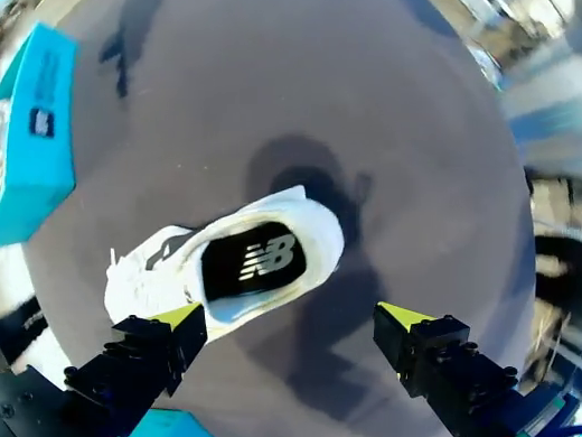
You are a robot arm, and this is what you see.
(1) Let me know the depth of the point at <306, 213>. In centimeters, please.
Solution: approximately 15.3 centimeters
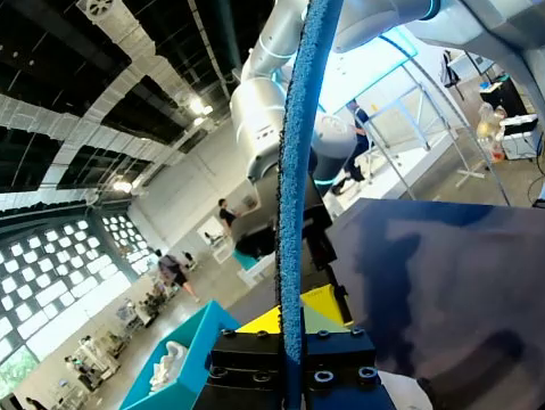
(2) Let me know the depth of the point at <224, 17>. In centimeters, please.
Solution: approximately 407.3 centimeters
